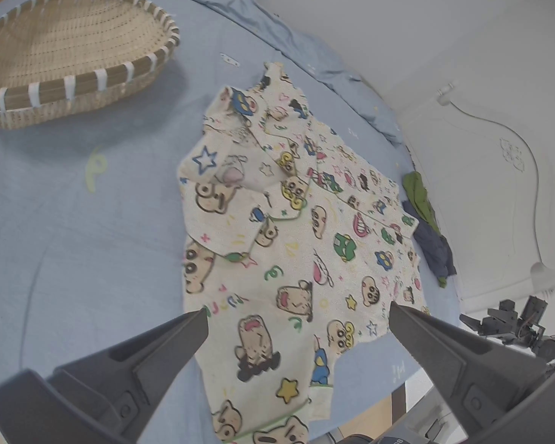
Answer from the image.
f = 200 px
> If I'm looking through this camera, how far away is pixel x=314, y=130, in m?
around 0.393 m
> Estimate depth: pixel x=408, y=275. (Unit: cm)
around 40.9 cm
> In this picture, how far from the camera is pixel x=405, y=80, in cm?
around 130.8 cm
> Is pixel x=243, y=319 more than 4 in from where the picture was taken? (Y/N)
Y
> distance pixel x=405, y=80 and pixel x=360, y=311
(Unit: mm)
around 2040 mm
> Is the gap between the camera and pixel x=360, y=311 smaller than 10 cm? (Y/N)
N
